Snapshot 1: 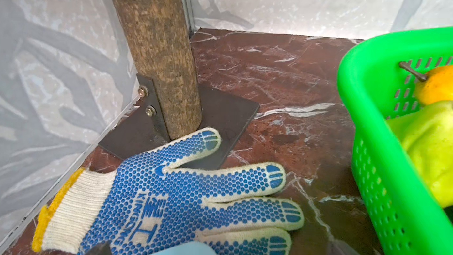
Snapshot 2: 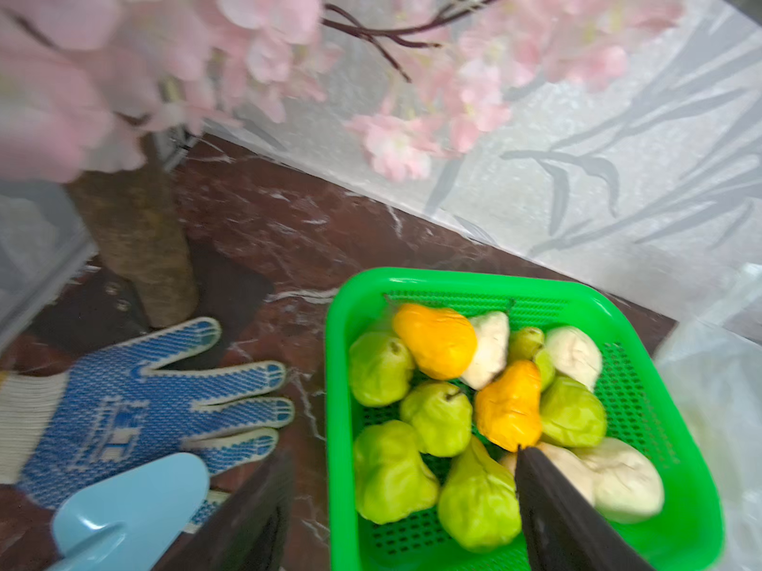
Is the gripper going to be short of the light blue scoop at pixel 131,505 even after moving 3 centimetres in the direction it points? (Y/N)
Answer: Y.
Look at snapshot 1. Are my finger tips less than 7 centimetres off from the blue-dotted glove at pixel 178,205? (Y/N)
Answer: N.
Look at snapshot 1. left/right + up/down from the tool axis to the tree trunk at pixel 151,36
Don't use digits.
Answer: Left five centimetres / up seven centimetres.
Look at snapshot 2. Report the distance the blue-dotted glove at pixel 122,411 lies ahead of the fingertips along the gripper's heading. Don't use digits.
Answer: Thirteen centimetres.
